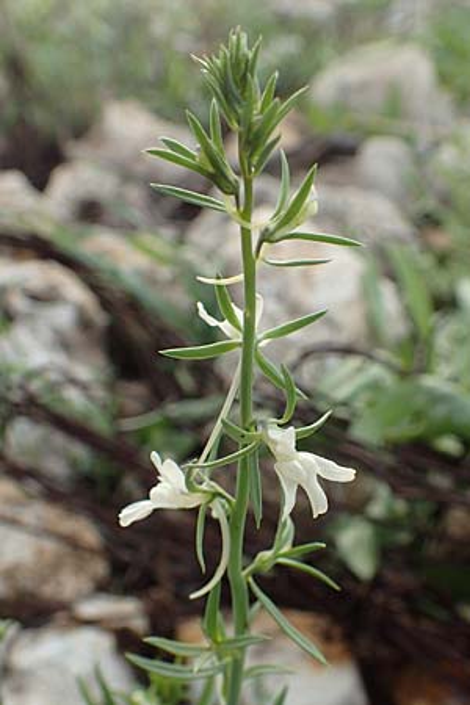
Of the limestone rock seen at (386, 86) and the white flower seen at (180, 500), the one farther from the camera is the limestone rock.
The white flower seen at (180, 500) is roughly 0.011 m across.
